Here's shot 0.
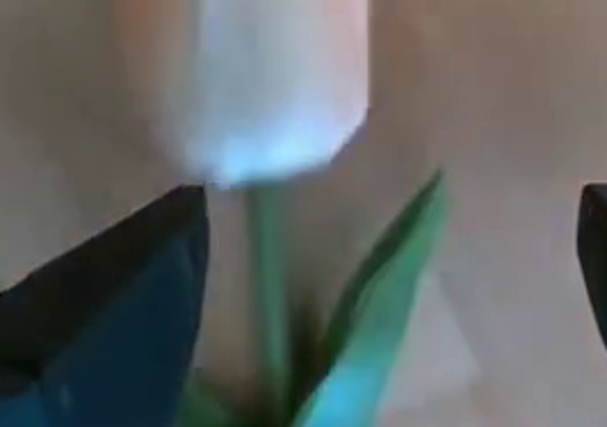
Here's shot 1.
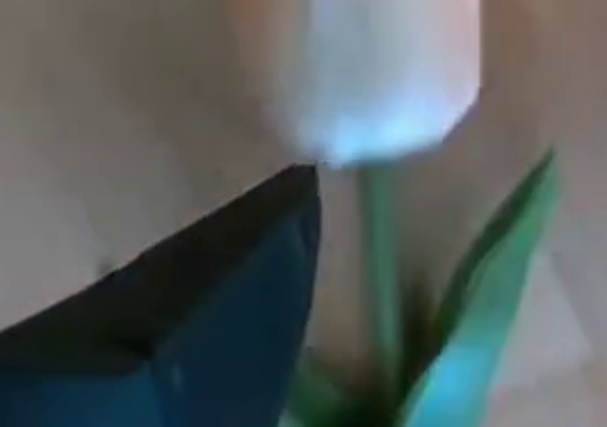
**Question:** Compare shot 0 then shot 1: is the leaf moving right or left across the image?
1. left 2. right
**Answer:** 2.

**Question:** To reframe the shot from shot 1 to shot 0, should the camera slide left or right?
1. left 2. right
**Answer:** 2.

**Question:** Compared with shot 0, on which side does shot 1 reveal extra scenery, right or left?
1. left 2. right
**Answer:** 1.

